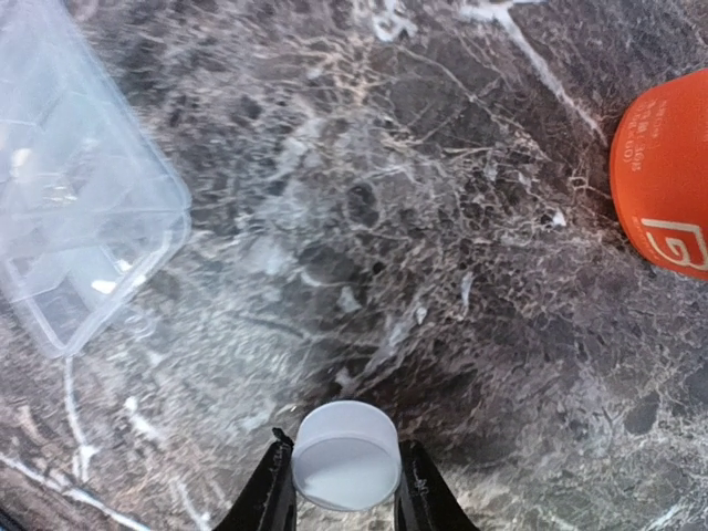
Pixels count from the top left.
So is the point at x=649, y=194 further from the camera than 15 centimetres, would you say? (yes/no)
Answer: No.
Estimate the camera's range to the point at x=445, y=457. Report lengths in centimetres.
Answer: 10.4
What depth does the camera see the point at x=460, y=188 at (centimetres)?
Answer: 9.0
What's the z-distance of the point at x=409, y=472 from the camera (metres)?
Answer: 0.077
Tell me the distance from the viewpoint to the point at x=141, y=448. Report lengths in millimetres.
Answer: 117
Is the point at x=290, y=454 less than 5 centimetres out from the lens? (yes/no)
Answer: No.
